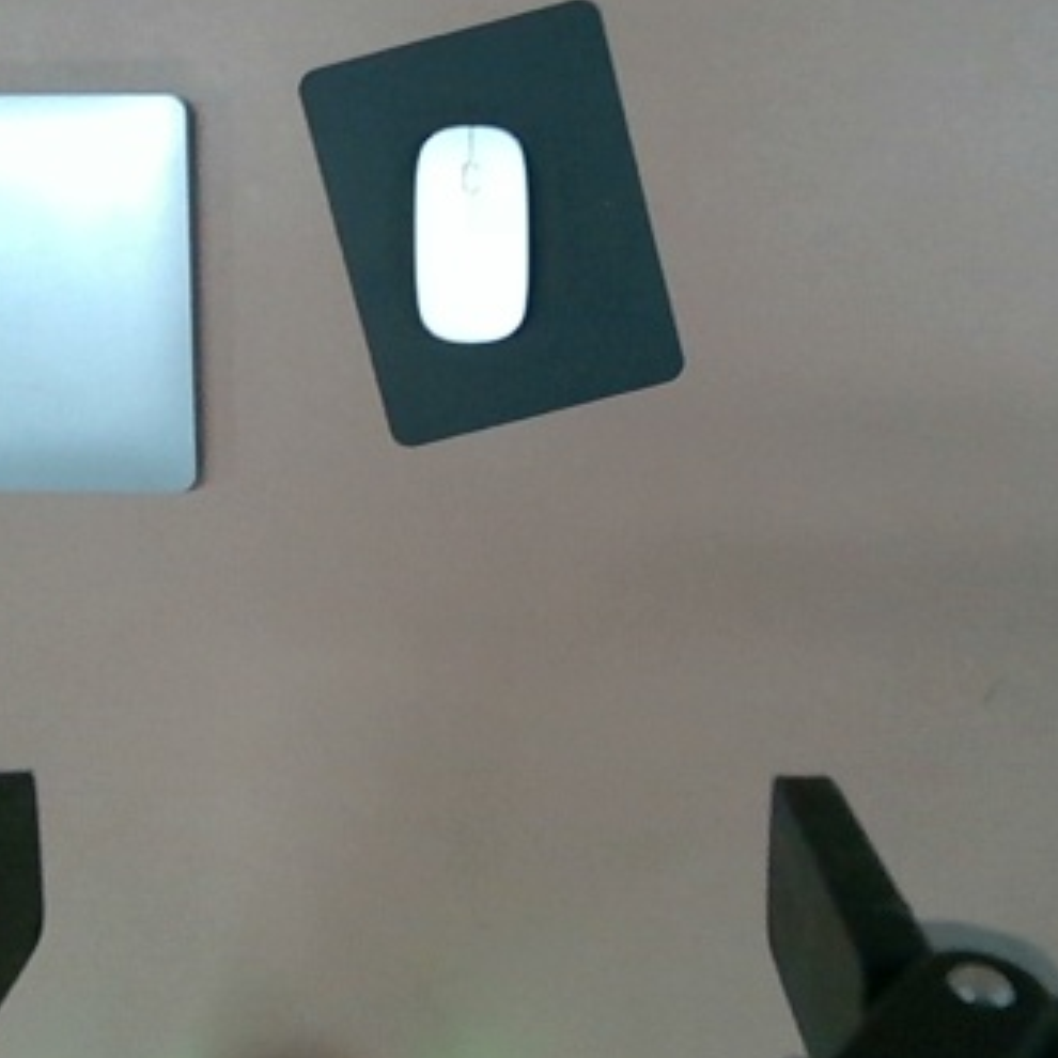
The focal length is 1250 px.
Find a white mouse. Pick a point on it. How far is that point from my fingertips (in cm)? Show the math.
Where the fingertips would meet: pixel (403, 839), depth ≈ 16.4 cm
White mouse: pixel (466, 171), depth ≈ 64.2 cm
Ahead = object depth − fingertip depth = 64.2 − 16.4 = 47.8 cm
Right of the fingertips ≈ 0.3 cm
Down from the fingertips ≈ -16.4 cm
Distance = √(ahead² + right² + down²) = √(47.8² + 0.3² + (-16.4)²) = 50.5 cm
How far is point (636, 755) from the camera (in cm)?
70.4
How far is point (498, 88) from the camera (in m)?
0.657
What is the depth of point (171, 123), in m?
0.647
